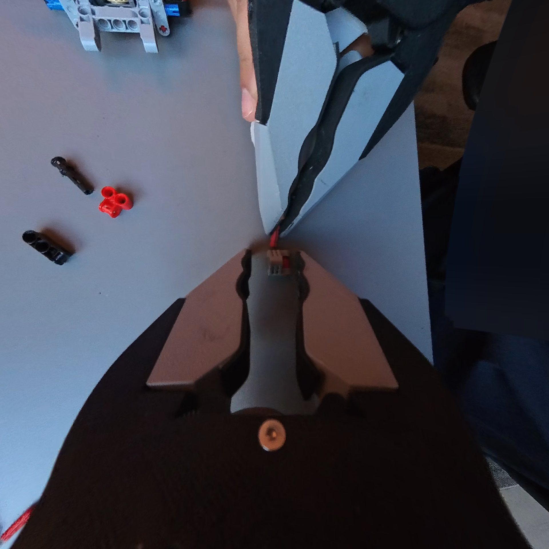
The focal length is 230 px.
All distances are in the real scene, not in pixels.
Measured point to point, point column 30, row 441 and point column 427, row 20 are 28.0 centimetres apart.
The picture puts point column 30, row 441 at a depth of 12.5 centimetres.
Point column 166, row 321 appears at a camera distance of 8.3 centimetres.
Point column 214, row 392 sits 6.7 centimetres from the camera.
